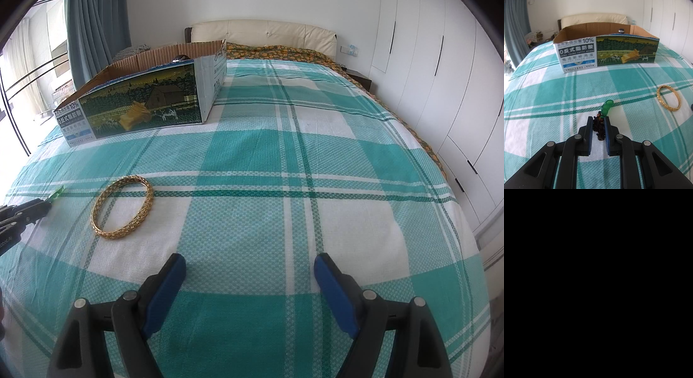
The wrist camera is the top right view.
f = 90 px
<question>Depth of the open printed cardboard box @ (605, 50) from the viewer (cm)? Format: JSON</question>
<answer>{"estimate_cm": 18.5}</answer>
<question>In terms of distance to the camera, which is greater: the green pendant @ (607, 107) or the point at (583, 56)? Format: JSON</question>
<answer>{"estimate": "point at (583, 56)"}</answer>
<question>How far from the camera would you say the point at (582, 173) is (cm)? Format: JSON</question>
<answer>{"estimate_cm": 7.9}</answer>
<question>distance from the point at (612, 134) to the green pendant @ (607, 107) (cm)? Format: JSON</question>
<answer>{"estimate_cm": 5.5}</answer>
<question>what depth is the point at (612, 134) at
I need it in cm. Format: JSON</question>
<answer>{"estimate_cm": 7.7}</answer>
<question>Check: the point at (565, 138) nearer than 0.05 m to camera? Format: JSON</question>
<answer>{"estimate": false}</answer>
